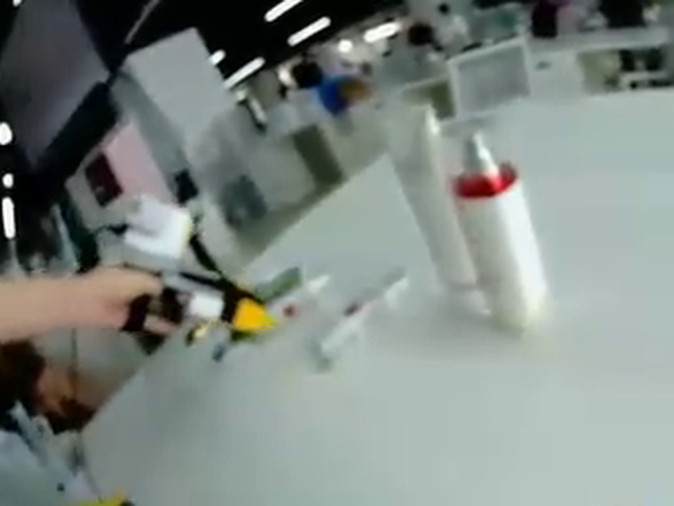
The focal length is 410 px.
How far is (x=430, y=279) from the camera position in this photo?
1.434ft

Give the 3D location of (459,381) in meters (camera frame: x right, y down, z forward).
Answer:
(0.092, 0.095, 0.292)

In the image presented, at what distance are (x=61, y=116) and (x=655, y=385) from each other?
0.981m

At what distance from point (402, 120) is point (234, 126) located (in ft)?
13.984

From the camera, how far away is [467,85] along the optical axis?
166.8 centimetres

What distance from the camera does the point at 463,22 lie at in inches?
176.76

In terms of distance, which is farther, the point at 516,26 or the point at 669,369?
the point at 516,26

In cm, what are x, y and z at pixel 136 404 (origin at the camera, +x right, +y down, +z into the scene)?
(-28.7, 20.2, 50.8)

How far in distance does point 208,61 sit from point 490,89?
4.106 m

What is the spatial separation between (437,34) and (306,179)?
8.841 ft

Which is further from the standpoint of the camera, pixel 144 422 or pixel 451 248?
pixel 144 422

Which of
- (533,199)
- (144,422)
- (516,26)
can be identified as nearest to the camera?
(144,422)

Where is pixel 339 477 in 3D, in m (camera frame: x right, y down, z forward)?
(0.001, 0.157, 0.262)

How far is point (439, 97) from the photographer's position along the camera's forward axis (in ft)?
8.339

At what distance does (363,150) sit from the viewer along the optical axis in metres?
3.037

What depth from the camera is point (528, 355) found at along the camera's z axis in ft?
0.920

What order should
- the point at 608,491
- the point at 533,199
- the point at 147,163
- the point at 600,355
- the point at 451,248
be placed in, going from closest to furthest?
the point at 608,491, the point at 600,355, the point at 451,248, the point at 533,199, the point at 147,163

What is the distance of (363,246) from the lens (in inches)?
23.49

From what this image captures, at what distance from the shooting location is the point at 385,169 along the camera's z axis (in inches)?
36.41

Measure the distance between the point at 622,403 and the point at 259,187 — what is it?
160.20 inches

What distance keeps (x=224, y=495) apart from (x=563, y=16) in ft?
16.040

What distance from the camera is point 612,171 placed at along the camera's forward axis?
468 millimetres
